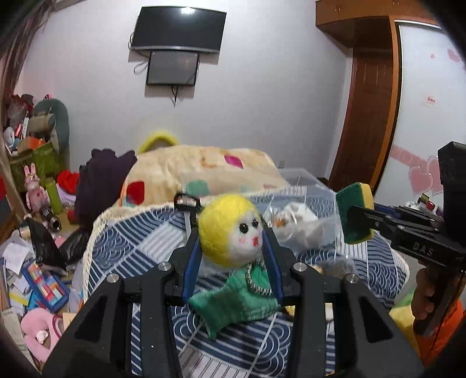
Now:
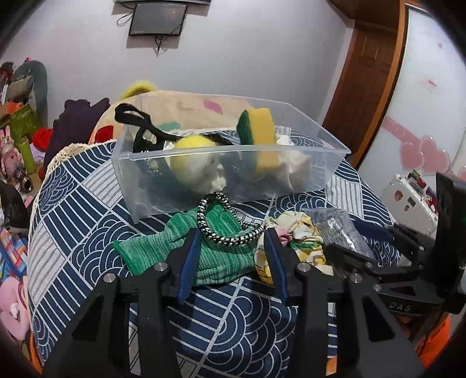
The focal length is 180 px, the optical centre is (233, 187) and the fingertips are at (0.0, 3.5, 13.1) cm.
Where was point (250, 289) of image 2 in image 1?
[282, 320]
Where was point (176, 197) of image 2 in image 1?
[223, 260]
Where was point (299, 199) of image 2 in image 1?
[314, 253]
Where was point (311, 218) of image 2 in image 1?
[323, 268]
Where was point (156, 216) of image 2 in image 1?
[210, 275]
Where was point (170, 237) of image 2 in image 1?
[229, 292]
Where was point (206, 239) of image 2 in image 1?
[254, 291]
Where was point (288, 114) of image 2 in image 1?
[304, 182]
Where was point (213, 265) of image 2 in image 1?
[258, 307]
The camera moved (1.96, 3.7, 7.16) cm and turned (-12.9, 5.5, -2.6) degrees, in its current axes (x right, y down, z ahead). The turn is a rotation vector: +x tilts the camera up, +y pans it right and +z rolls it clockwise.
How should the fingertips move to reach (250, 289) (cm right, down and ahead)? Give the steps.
Match in image 1: (282, 320)
Lens distortion: too large to triangulate
Depth by eye: about 12.9 cm
Right of the camera: about 1.4 cm
Down from the camera: about 8.3 cm
Offset = (right, down, depth) - fingertips = (1.4, 8.3, 12.9) - (0.0, 3.5, 13.1) = (1.4, 4.8, -0.2) cm
Between the fingers? no
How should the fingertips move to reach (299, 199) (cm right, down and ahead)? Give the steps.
Match in image 1: (314, 253)
Lens distortion: too large to triangulate
Depth by eye: about 21.4 cm
Right of the camera: about 8.3 cm
Down from the camera: about 1.5 cm
Offset = (right, down, depth) - fingertips = (8.3, 1.5, 21.4) - (0.0, 3.5, 13.1) = (8.3, -2.0, 8.3) cm
Between the fingers? no
